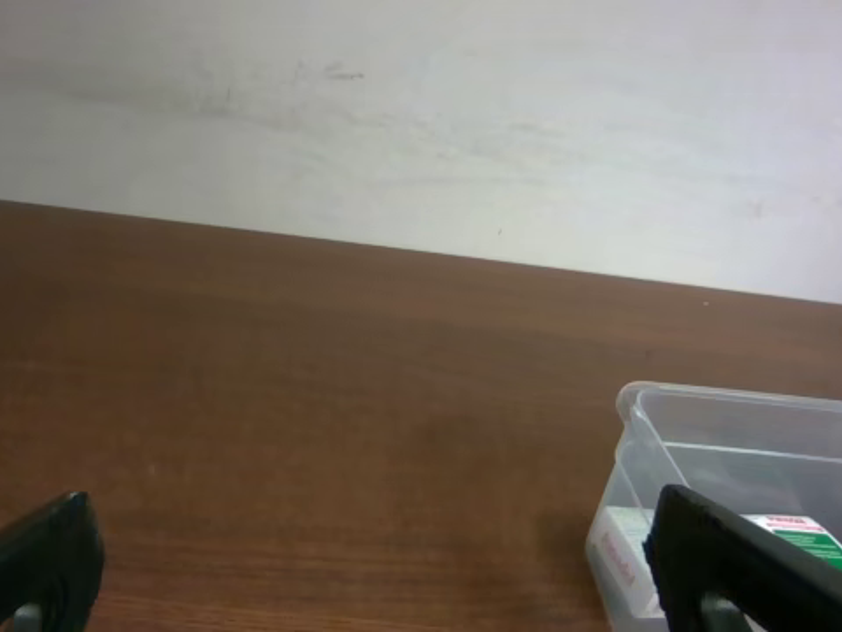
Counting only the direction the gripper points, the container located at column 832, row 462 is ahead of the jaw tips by 165 millimetres.
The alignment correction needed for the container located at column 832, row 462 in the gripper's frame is 240 millimetres to the right and 129 millimetres down.
